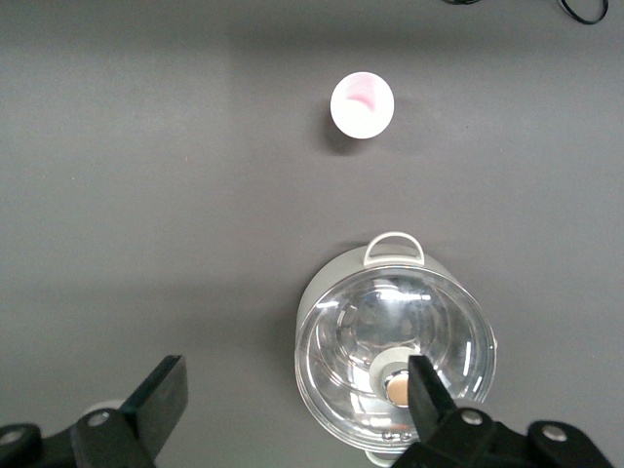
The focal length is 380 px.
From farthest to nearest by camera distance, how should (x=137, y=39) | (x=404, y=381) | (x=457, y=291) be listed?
(x=137, y=39) > (x=457, y=291) > (x=404, y=381)

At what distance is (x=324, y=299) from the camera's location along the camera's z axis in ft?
1.47

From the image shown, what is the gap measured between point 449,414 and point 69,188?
1.995ft

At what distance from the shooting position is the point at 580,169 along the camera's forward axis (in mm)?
543

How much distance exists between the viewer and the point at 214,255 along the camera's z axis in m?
0.57

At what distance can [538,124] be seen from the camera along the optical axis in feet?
1.75

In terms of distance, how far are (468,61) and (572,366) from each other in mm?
494

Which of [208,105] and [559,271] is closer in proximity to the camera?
[208,105]

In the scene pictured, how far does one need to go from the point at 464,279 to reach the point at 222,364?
397mm

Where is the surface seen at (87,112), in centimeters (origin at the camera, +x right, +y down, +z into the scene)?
(-32.5, -17.5, 53.4)

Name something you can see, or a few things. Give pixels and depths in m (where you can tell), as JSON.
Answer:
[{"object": "pink cup", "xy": [364, 106], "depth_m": 0.524}, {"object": "glass lid", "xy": [395, 351]}]

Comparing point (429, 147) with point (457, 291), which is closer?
point (457, 291)

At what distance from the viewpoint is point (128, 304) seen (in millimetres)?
578

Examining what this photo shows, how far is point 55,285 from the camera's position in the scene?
57.4 centimetres

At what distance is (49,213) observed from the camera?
557mm

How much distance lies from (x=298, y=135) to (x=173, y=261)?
0.872 ft

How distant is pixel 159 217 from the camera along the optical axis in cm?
55.7

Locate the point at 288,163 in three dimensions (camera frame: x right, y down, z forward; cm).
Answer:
(-3.9, -10.4, 54.4)
